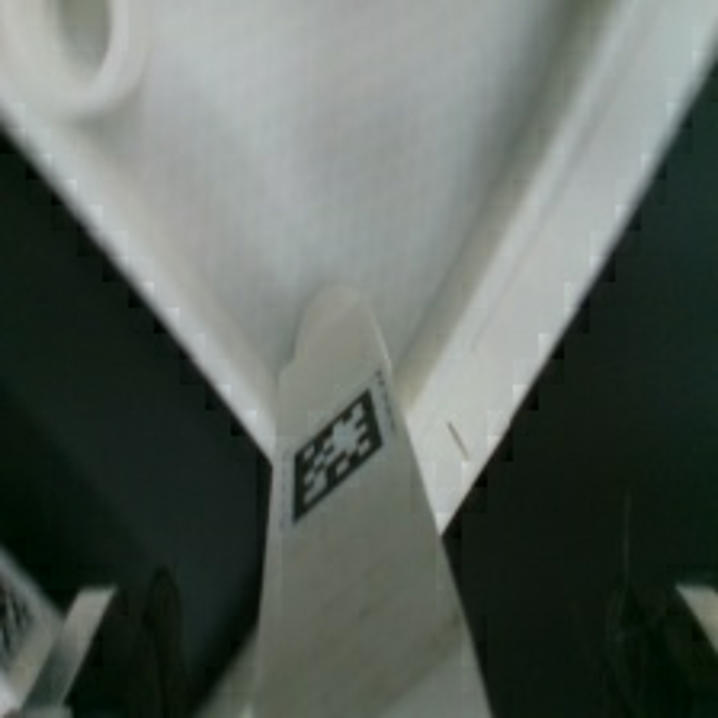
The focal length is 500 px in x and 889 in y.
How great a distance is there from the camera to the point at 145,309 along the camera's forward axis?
7.17 inches

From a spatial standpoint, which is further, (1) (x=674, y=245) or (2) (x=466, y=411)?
(1) (x=674, y=245)

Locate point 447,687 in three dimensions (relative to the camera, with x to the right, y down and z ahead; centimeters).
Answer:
(1.0, 2.3, 6.2)

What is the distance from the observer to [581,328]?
0.20 metres

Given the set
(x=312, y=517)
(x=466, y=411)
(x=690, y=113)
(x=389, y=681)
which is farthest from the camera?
(x=690, y=113)

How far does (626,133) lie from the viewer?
0.16 metres

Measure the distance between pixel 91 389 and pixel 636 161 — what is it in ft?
0.63

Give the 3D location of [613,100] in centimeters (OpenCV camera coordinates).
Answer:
(8.0, -4.5, 16.2)

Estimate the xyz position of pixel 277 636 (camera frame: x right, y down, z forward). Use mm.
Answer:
(-14, 27, 85)

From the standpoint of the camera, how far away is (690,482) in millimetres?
222

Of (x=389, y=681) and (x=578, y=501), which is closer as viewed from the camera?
(x=389, y=681)

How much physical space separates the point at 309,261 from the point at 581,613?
150mm

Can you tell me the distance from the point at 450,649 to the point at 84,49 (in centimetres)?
16.1

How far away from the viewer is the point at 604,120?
163mm

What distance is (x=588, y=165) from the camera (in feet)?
0.54

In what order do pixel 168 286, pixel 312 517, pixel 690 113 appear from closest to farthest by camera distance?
pixel 312 517 < pixel 168 286 < pixel 690 113

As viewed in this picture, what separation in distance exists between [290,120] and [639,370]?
5.97 inches

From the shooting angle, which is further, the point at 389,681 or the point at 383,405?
the point at 383,405

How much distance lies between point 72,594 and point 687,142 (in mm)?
259

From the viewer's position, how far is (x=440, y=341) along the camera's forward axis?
174 mm

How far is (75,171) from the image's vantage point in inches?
5.72

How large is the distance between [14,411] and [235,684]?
99 millimetres

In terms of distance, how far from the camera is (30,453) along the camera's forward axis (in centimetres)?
18.6
